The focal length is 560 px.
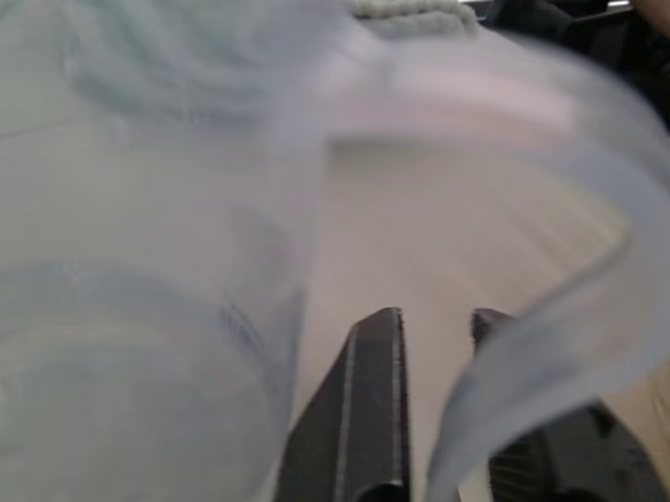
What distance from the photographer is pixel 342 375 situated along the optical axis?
72 mm

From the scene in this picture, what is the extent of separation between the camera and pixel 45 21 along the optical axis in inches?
9.31

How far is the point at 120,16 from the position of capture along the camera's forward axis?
0.21 meters

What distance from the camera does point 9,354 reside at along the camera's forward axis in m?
0.13

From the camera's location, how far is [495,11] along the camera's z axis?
25.61 inches

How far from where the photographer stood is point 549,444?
0.07 metres
